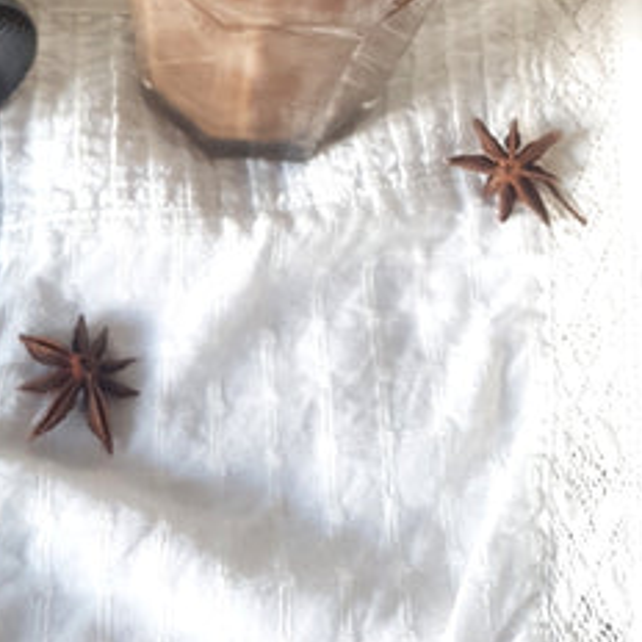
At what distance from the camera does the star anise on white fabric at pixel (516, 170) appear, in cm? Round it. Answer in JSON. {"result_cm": 52}
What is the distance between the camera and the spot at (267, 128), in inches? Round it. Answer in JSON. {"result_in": 21}
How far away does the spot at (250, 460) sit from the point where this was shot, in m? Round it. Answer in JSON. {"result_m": 0.50}
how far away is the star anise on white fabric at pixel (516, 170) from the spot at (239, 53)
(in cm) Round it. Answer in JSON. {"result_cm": 7}
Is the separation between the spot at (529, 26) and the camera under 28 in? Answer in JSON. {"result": true}
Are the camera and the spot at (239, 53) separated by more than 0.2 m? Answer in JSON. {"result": true}
